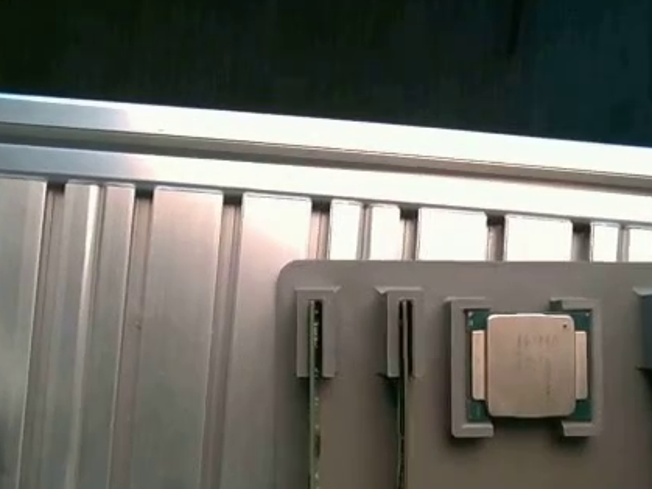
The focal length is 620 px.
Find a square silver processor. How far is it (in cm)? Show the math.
Location: (528, 346)
Edges: (531, 315), (531, 416)
Size in pixels = 416 - 315 = 101 px
True size ≈ 4.2 cm
Distance from the camera = focal length × true size / size in pixels = 620 × 4.2 / 101 = 25.8 cm
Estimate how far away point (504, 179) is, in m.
0.283
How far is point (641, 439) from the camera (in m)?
0.270
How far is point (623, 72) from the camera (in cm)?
118.1
